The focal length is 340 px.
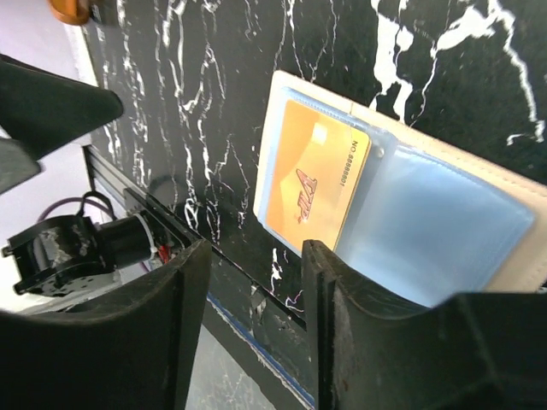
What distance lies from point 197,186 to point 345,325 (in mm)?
266

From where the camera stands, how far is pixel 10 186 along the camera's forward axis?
0.398 ft

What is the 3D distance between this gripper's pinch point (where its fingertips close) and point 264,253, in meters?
0.11

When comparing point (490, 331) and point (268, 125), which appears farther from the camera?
point (268, 125)

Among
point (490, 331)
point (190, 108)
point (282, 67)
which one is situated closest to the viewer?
point (490, 331)

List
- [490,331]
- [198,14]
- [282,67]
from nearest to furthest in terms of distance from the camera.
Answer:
[490,331]
[282,67]
[198,14]

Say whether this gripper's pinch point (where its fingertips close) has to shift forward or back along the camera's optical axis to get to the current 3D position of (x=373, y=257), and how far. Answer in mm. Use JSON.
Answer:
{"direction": "forward", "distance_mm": 21}

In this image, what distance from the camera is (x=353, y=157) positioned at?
0.529ft

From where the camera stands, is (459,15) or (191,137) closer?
(459,15)

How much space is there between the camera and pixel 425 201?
0.465ft

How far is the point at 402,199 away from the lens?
15.0cm

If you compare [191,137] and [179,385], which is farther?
[191,137]

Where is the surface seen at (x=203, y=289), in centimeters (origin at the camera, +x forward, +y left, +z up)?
(13.2, 2.8, -3.2)

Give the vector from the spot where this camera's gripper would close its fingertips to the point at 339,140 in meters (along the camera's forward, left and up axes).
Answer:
(0.015, -0.040, 0.050)

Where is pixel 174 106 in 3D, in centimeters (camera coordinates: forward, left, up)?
(31.1, 9.2, 9.5)

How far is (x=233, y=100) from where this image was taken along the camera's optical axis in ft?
0.78

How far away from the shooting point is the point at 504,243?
0.402 feet

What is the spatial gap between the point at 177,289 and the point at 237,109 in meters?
0.17

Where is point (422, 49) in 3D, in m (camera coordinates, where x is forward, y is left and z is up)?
(0.133, -0.059, 0.064)

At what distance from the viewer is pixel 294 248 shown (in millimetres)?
215

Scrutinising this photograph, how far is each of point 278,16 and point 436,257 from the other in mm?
151

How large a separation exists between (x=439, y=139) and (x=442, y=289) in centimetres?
6.4

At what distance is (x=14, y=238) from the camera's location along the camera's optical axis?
353 mm

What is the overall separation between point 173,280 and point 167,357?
0.02m

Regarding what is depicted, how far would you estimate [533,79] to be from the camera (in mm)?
109

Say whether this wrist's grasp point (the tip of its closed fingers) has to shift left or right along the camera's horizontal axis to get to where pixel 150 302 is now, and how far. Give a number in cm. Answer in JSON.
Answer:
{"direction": "left", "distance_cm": 2.0}
